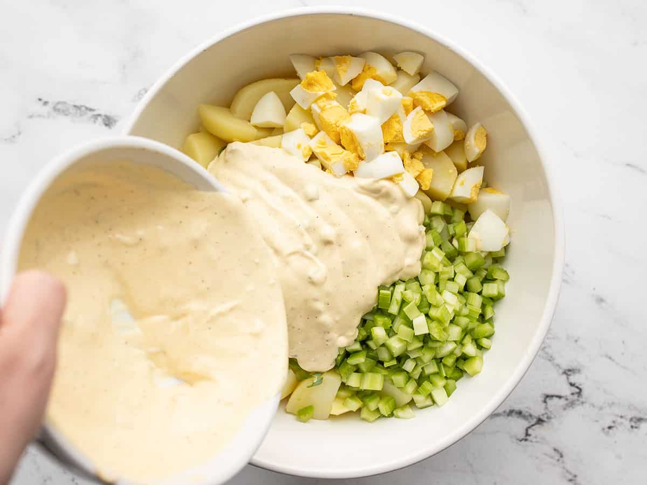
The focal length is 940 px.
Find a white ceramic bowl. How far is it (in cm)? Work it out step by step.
Position in the image: (501, 172)
Opposite edges: (301, 11), (475, 424)
Size in pixels = √((475 − 301)² + (424 − 11)²) = 448 px
Physical size ≈ 27.6 cm
Depth = focal length × physical size / size in pixels = 940 × 27.6 / 448 = 57.9 cm
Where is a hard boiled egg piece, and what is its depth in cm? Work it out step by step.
Position in the image: (333, 155)
Opposite edges: (312, 138), (355, 169)
Size in pixels = √((355 − 312)² + (169 − 138)²) = 53 px
Physical size ≈ 3.2 cm
Depth = focal length × physical size / size in pixels = 940 × 3.2 / 53 = 56.8 cm
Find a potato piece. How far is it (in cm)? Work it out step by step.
Position in the image: (229, 125)
Opposite edges: (199, 112), (268, 136)
Size in pixels = √((268 − 199)² + (136 − 112)²) = 73 px
Physical size ≈ 4.6 cm
Depth = focal length × physical size / size in pixels = 940 × 4.6 / 73 = 59.2 cm
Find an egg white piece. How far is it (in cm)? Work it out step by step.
Position in the image: (366, 133)
Opposite edges: (355, 113), (378, 155)
Size in pixels = √((378 − 355)² + (155 − 113)²) = 48 px
Physical size ≈ 2.9 cm
Depth = focal length × physical size / size in pixels = 940 × 2.9 / 48 = 56.8 cm
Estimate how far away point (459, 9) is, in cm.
64.0
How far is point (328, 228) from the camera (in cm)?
56.1
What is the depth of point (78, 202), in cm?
47.1
